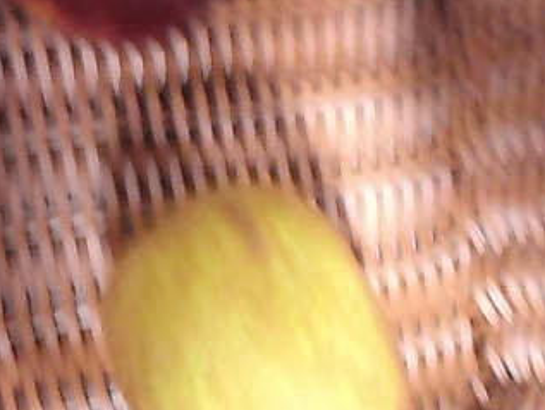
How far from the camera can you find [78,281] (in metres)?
0.190

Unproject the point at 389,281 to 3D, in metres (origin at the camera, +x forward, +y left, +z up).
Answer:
(0.203, -0.031, -0.020)

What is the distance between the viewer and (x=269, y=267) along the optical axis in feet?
0.494

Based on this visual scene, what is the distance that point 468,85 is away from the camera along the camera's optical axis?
19.1cm

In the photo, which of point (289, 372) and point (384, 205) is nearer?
point (289, 372)

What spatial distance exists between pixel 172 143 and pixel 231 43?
0.029 metres

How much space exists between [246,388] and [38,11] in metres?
0.082

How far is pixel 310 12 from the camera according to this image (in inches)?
7.70

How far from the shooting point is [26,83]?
7.24 inches

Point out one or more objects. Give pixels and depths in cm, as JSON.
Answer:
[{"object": "yellowish fruit", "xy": [251, 357], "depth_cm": 14.9}]

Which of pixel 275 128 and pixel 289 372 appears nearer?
pixel 289 372

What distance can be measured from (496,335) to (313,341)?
0.071 m

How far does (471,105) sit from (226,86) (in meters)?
0.061

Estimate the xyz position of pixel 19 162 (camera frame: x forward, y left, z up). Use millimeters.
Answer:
(185, 60, 10)

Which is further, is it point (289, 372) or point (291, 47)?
point (291, 47)

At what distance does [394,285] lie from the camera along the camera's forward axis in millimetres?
204

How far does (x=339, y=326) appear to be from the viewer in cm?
15.2

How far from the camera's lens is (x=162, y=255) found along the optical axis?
0.158 m
